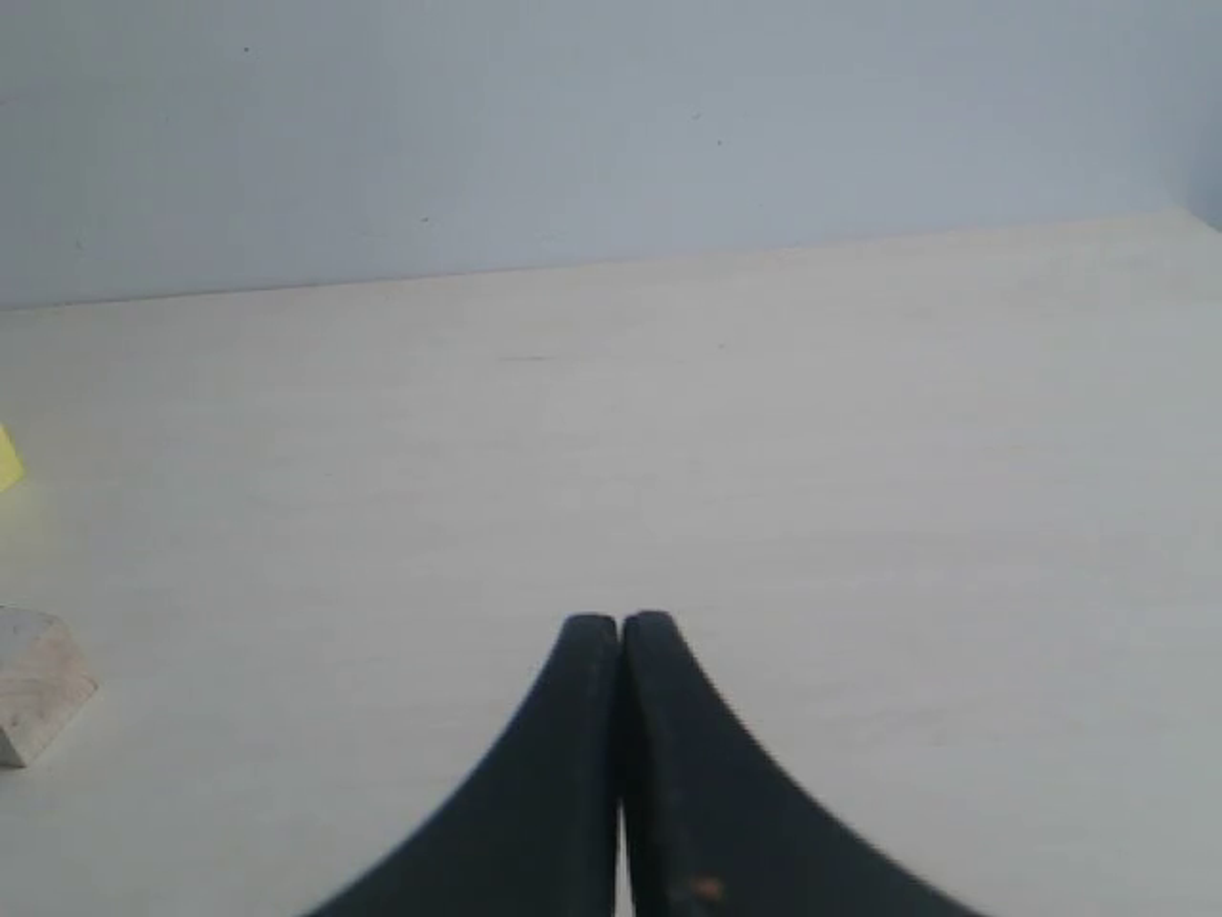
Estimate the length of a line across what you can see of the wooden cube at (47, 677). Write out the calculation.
Actual size ≈ 4.9 cm
Endpoints: (47, 614), (47, 747)
Size in pixels = 747 - 614 = 133 px
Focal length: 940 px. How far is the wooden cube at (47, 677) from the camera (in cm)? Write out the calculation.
Distance = focal length × actual size / size in pixels = 940 × 4.9 / 133 = 34.6 cm
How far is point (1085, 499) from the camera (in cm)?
42.1
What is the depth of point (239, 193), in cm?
66.2
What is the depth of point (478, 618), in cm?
39.0
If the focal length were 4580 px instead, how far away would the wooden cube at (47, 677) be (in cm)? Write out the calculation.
Distance = focal length × actual size / size in pixels = 4580 × 4.9 / 133 = 168.7 cm
